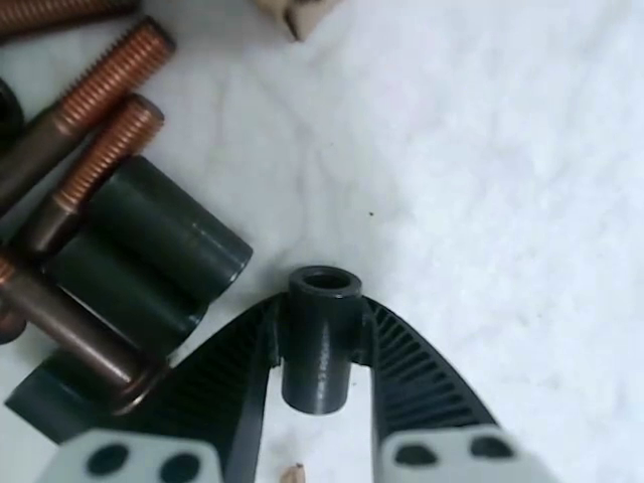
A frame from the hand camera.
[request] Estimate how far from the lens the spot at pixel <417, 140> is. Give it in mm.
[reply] 111 millimeters
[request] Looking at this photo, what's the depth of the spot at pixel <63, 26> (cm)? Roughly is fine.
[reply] 10 centimeters
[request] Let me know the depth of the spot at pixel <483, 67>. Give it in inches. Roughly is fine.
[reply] 4 inches
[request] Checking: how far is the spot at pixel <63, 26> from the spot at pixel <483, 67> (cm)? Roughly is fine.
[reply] 9 centimeters
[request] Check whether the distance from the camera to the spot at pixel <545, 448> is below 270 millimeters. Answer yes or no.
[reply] yes
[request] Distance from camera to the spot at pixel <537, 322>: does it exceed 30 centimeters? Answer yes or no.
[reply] no
